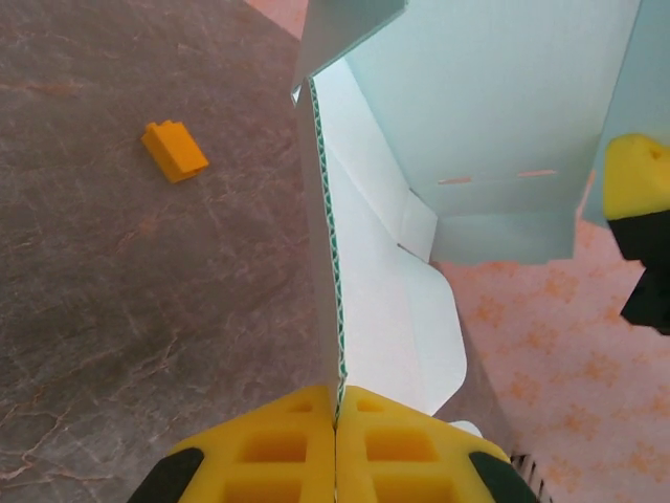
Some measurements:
I need to center on the paper box at <452, 114>. Shift left or right? Answer: Right.
I need to center on the little orange block at <169, 141>. Shift left or right? Answer: Left.
What is the depth value of the little orange block at <169, 141>? Answer: Roughly 11.6 inches.
In the end effector frame, what up/down move lines me up with the paper box at <452, 114>? Answer: Up by 1.8 inches.
